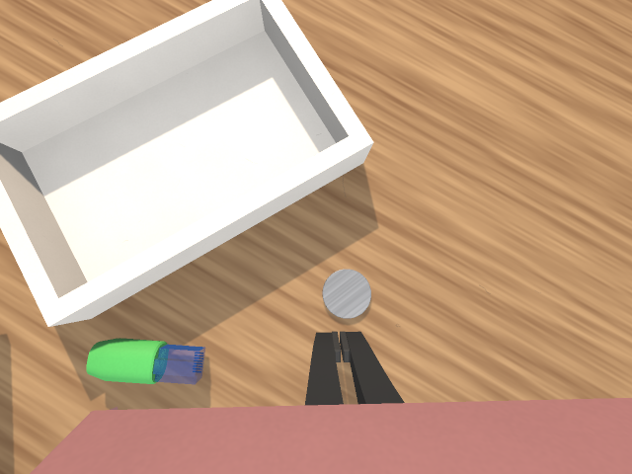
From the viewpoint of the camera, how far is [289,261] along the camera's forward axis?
125mm

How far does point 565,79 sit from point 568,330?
0.375 ft

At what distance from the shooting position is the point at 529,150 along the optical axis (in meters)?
0.14

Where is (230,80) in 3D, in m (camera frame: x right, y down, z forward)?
(-0.037, -0.069, 0.131)

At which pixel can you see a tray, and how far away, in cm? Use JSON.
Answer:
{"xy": [166, 152], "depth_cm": 12.6}

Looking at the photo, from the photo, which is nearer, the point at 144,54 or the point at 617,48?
the point at 144,54

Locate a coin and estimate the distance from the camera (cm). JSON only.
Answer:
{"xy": [347, 293], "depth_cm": 12.2}

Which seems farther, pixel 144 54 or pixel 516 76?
pixel 516 76

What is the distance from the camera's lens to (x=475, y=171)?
133 millimetres

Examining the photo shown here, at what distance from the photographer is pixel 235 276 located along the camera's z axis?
4.84 inches

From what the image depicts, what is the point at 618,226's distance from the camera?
5.17 inches

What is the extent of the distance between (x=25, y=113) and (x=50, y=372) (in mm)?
98

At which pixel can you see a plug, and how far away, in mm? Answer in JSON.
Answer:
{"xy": [145, 361], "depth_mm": 106}

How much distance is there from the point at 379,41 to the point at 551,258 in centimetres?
12.3

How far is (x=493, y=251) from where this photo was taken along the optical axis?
12.8 cm

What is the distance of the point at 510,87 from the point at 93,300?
192 millimetres

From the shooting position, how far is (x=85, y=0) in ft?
0.45

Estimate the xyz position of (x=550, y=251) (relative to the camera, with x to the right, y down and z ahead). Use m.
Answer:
(0.101, 0.006, 0.129)

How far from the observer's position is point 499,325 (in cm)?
12.4
